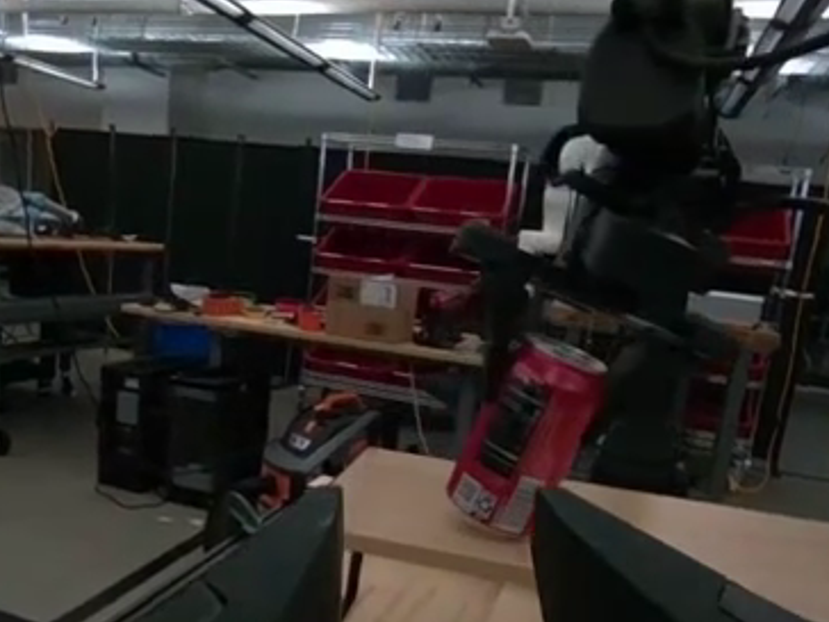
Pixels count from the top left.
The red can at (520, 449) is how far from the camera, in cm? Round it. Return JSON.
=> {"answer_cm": 46}
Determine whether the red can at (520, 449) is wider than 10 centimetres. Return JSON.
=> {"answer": false}
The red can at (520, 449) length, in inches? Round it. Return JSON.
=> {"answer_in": 5}
